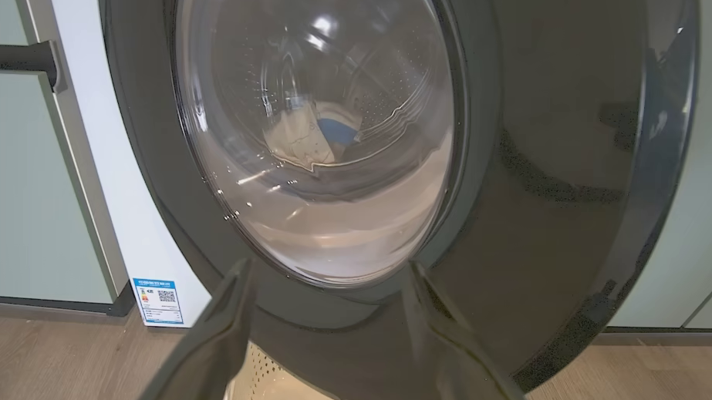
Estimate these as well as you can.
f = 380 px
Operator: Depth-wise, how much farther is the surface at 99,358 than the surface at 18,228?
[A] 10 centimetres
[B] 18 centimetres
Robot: A
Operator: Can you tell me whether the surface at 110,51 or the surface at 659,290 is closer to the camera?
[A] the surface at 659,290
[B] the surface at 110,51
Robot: B
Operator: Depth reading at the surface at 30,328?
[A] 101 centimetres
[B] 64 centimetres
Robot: B
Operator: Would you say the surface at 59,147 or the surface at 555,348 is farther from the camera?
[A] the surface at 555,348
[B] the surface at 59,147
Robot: B
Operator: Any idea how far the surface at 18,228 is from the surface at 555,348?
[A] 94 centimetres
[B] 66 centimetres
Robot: B
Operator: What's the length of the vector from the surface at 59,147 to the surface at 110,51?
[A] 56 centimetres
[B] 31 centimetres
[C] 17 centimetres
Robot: C
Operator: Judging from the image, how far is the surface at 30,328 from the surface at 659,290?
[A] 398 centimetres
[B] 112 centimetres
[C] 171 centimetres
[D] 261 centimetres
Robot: B
